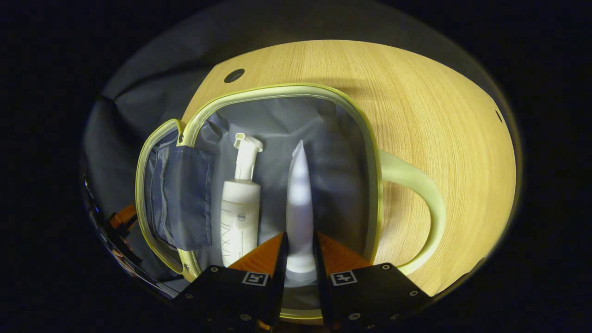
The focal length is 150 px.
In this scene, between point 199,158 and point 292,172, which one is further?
point 199,158

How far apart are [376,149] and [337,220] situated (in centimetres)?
9.1

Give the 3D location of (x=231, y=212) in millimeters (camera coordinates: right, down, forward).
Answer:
(-70, 49, 142)

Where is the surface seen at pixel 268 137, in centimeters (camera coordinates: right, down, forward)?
(-3.7, -5.0, 18.5)

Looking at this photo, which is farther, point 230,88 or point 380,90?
point 230,88

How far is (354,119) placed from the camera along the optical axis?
0.389 ft

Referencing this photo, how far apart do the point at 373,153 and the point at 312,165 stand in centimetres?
7.4

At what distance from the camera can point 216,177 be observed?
0.18 metres

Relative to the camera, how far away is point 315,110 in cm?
14.4

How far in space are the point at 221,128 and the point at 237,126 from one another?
0.03 meters

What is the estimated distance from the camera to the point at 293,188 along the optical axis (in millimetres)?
132

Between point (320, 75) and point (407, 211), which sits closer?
point (407, 211)

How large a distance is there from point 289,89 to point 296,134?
64mm

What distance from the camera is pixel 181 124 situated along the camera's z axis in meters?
0.16

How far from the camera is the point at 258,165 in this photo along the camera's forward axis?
0.18m

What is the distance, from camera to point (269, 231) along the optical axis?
0.17 m

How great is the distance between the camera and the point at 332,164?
15.2 cm

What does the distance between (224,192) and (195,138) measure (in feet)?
0.30

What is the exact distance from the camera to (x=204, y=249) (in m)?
0.16

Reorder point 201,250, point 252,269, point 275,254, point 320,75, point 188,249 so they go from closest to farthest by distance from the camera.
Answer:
point 252,269 → point 275,254 → point 188,249 → point 201,250 → point 320,75

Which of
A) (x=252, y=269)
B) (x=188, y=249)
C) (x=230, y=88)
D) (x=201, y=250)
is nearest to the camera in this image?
(x=252, y=269)

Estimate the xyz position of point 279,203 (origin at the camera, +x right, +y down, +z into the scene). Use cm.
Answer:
(-2.2, 4.4, 17.2)

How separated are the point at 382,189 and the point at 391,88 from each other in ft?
0.64
